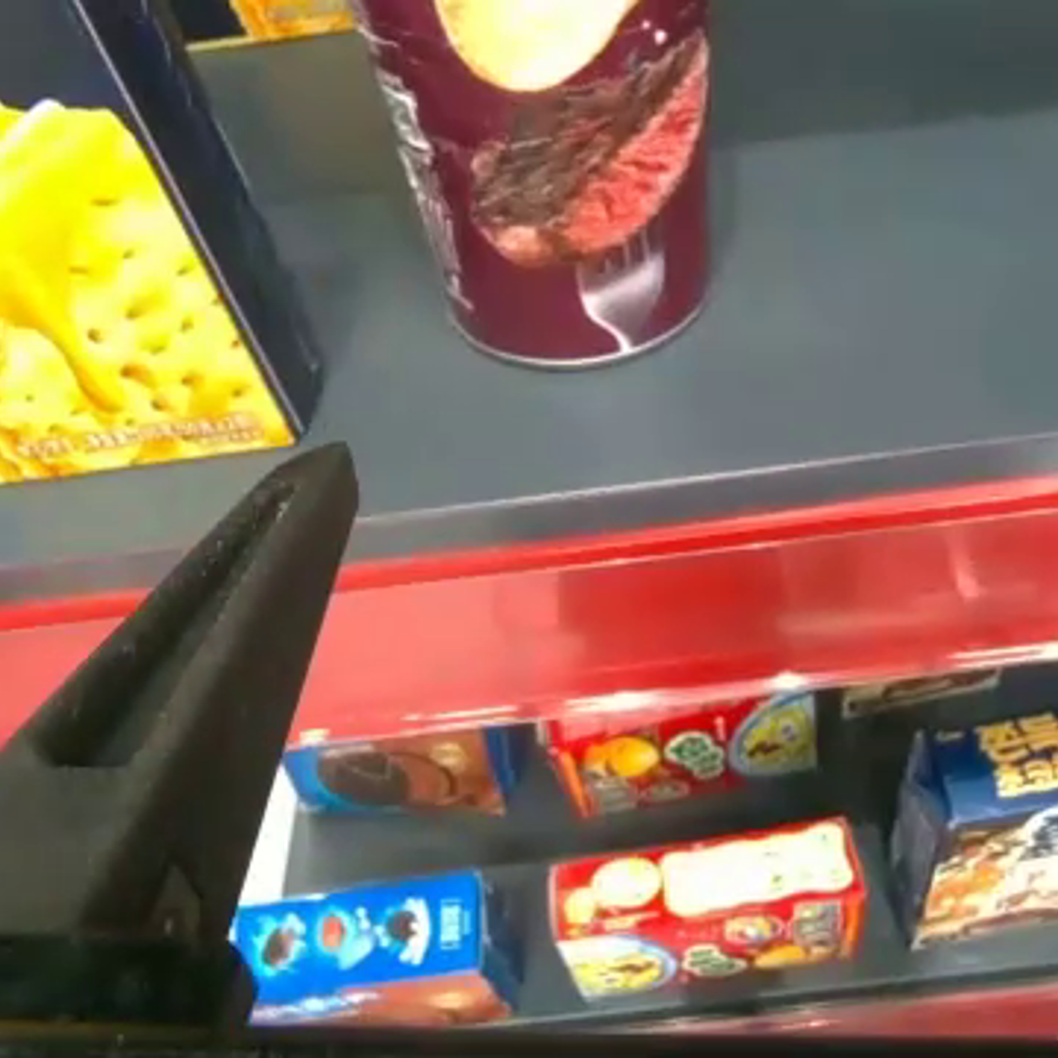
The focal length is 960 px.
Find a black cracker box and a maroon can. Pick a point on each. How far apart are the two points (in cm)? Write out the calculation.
Black cracker box: pixel (7, 265), depth ≈ 16.9 cm
Maroon can: pixel (565, 177), depth ≈ 18.4 cm
Difference in the image plane ≈ 10.0 cm
Depth difference = 18.4 − 16.9 = 1.5 cm
Distance = √(difference in the image plane² + depth difference²) = √(10.0² + 1.5²) = 10.1 cm
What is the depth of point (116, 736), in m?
0.082
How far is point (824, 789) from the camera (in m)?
0.532
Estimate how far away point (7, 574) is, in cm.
18.8
